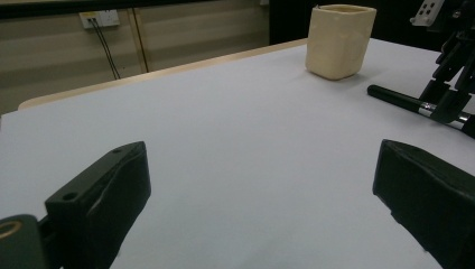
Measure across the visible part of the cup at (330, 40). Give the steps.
True span ≈ 9.7 cm
Edge pixels: (308, 37), (366, 46)
Span in the image = sqrt((366 - 308)^2 + (46 - 37)^2) = 59 px
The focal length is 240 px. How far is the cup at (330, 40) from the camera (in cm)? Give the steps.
Depth = focal length * true span / span in the image = 240 * 9.7 / 59 = 39.5 cm
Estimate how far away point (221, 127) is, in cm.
30.8
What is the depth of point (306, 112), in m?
0.336
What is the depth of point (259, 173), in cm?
24.1
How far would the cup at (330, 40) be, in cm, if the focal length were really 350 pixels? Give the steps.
Depth = focal length * true span / span in the image = 350 * 9.7 / 59 = 57.5 cm
